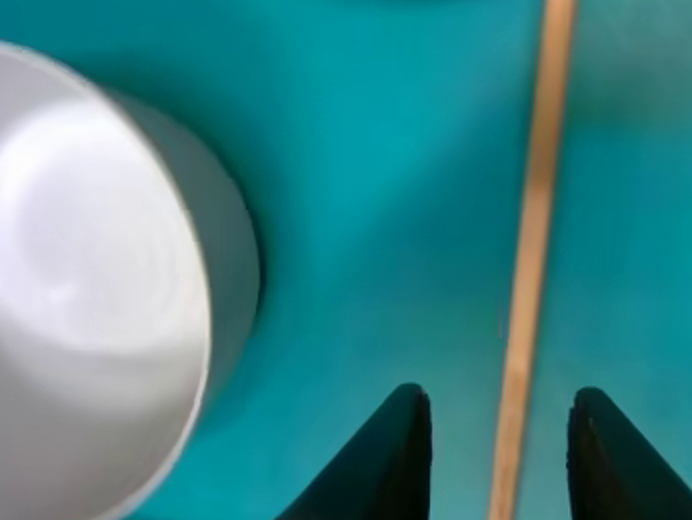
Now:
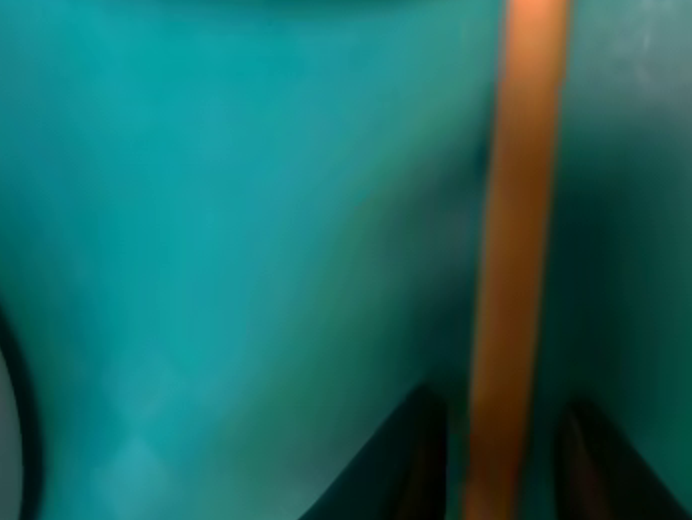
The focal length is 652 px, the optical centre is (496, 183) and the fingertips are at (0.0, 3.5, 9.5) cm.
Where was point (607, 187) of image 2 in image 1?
[599, 106]
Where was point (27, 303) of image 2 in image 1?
[256, 176]
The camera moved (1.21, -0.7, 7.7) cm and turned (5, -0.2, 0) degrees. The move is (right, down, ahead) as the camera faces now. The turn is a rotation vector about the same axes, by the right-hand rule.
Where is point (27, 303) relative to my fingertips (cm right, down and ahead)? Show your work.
In image 1: (256, 176)
Lens distortion: small
Without the rotation = (256, 176) rotated by (-5, 0.2, 0) degrees = (258, 233)
Disparity in x = 258 - 27 = 231 px
Pixels from centre = 258 - 496 = -238 px
Depth = (focal length * move right - pixels from centre * move ahead) / disparity = (652 * 1.21 - (-238) * 7.7) / 231 = (788.92 - (-1832.6)) / 231 = 2621.52 / 231 = 11.3 cm
Right of the camera = (x - centre x) * depth / focal length = (27 - 496) * 11.3 / 652 = -8.1 cm
Down from the camera = (y - centre y) * depth / focal length = (303 - 183) * 11.3 / 652 = 2.1 cm
From the fingertips = (right, down, depth) - fingertips = (-8.1, 2.1, 11.3) - (0.0, 3.5, 9.5) = (-8.1, -1.4, 1.8) cm
Between the fingers? no
